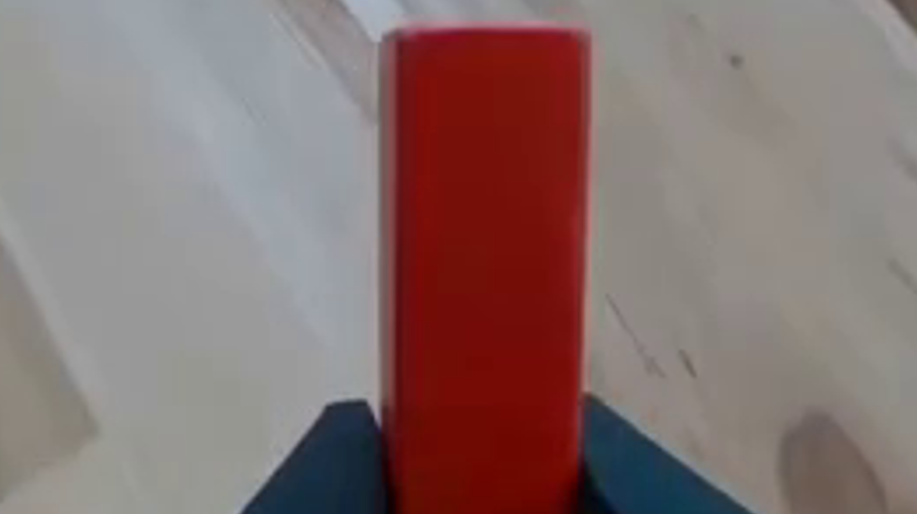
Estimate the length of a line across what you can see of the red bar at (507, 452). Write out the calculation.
True size ~ 1.4 cm
Edges: (390, 452), (575, 452)
Size in pixels = 575 - 390 = 185 px
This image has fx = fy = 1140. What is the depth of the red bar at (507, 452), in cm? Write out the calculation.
Distance from the camera = focal length * true size / size in pixels = 1140 * 1.4 / 185 = 8.6 cm
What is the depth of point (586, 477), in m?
0.087
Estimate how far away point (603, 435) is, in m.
0.096
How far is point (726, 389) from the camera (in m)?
0.216
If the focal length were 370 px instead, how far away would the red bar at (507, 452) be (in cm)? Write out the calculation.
Distance from the camera = focal length * true size / size in pixels = 370 * 1.4 / 185 = 2.8 cm
